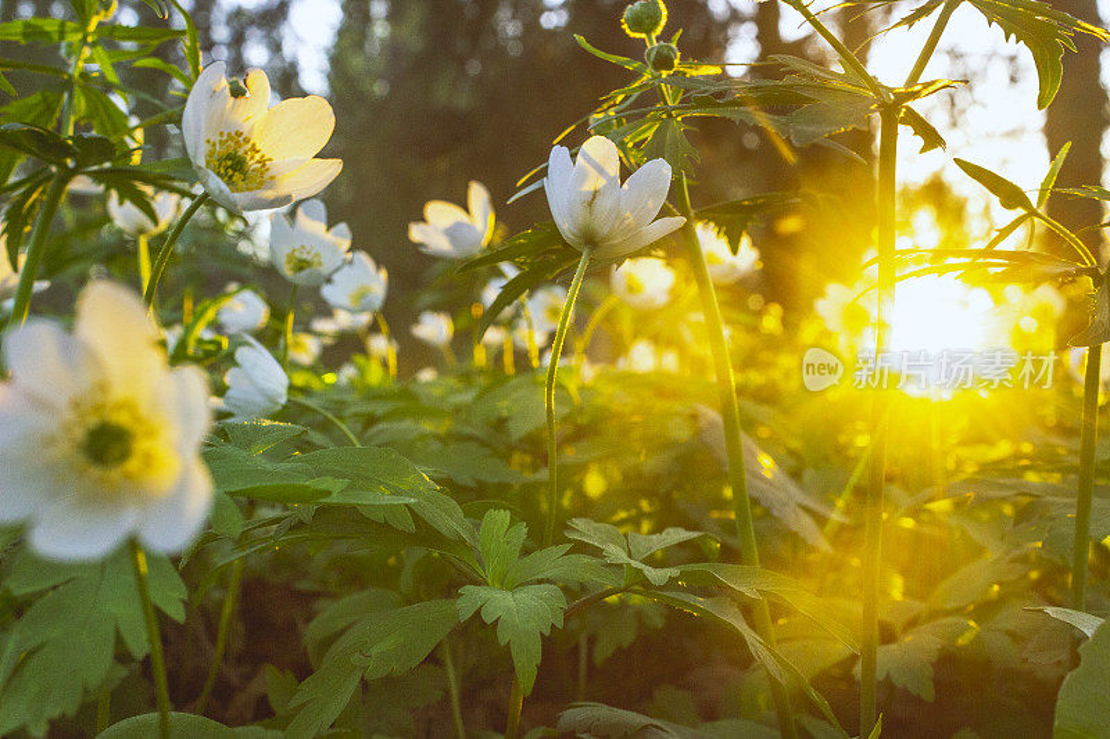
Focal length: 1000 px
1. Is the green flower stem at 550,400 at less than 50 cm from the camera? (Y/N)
Y
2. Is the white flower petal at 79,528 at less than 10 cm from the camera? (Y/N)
N
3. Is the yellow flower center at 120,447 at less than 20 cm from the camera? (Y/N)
Y
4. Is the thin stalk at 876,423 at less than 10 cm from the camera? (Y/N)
N
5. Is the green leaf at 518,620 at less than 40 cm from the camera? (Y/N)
Y
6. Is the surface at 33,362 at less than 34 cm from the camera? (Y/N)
Y
